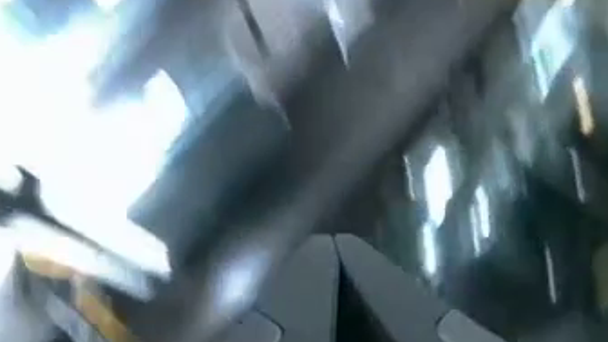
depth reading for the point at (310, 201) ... 3.31 m
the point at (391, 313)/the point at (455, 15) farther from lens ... the point at (455, 15)
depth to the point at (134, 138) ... 3.03 m
